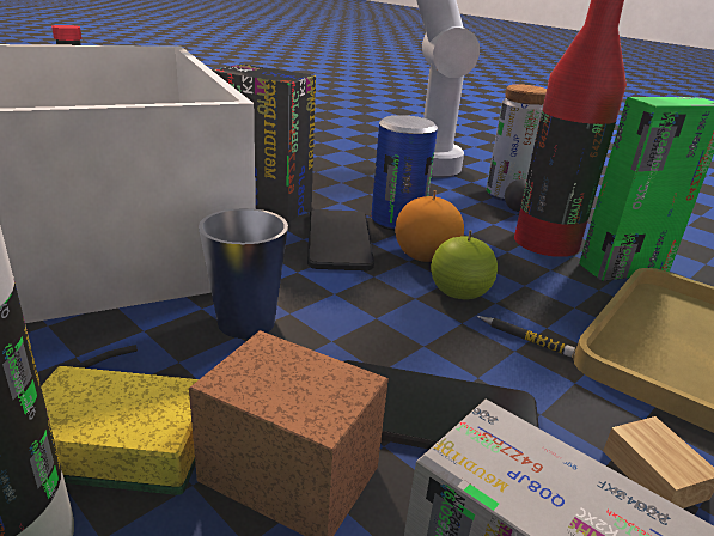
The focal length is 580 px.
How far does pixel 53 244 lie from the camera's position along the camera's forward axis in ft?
1.490

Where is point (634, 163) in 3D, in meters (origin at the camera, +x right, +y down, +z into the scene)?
(0.264, -0.099, 0.553)

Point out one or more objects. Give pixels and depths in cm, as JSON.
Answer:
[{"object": "tray", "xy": [687, 351], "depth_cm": 49.7}, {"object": "block", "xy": [661, 462], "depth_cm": 35.3}, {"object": "phone", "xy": [339, 241], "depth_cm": 63.2}, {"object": "box", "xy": [651, 183], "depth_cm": 56.5}]

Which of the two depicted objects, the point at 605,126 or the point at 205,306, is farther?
the point at 605,126

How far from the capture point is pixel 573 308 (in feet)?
1.821

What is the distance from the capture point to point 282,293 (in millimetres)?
541

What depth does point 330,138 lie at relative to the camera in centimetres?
101.7

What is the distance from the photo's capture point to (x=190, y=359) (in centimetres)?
44.6

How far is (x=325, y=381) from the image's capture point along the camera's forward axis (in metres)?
0.321

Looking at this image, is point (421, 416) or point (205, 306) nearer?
point (421, 416)

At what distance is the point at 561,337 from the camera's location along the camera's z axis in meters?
0.508

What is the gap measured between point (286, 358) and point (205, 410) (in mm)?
54

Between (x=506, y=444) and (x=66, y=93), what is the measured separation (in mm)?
631

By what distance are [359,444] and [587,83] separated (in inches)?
17.24

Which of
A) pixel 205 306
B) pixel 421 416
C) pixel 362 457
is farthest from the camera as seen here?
pixel 205 306

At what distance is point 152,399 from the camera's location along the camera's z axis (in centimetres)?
35.7

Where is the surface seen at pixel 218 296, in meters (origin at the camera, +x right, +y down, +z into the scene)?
(-0.110, 0.022, 0.457)

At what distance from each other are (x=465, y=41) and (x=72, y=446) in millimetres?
686
